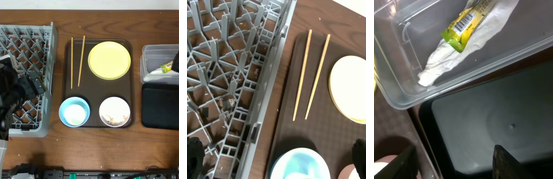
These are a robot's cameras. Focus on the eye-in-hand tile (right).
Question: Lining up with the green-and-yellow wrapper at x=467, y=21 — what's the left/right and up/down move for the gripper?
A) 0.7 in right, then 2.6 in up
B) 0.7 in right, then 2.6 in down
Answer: A

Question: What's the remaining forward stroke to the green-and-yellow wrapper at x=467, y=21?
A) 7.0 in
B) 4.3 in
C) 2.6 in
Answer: A

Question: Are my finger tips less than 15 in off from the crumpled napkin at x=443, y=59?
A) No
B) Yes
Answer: B

